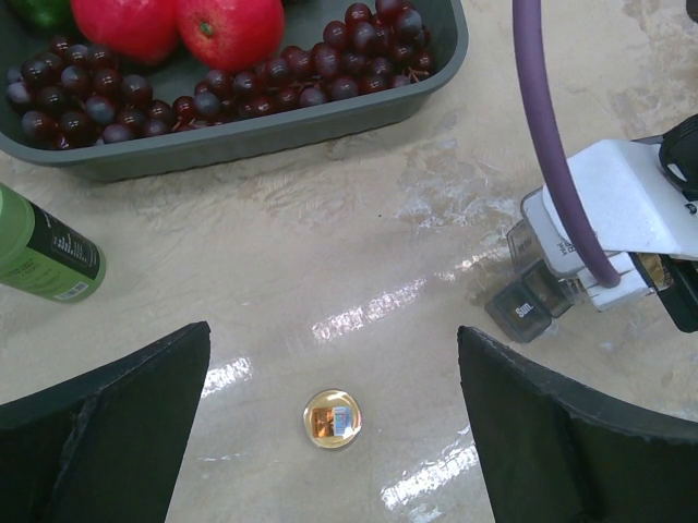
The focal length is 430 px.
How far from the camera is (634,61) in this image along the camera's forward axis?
1.313 feet

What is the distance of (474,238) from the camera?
0.336m

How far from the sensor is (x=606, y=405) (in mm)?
81

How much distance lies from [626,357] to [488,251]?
0.423ft

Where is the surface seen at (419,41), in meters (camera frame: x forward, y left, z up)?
(0.328, -0.049, 0.173)

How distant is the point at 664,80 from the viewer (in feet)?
1.298

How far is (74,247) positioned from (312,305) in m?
0.160

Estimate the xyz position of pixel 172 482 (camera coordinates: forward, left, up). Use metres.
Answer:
(0.118, 0.051, -0.061)

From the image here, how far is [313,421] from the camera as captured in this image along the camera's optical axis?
10.82 inches

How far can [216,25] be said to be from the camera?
0.299 m

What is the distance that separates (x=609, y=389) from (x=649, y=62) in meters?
0.314

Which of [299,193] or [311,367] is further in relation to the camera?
[299,193]

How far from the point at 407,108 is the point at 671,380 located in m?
0.286

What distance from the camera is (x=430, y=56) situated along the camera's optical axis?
341 mm

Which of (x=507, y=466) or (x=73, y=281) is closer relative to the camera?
(x=507, y=466)

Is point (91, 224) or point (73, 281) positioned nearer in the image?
point (73, 281)

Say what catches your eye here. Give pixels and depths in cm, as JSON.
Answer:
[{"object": "stray golden pill", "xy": [332, 418], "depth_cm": 27.5}]

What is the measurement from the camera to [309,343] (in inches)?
11.94
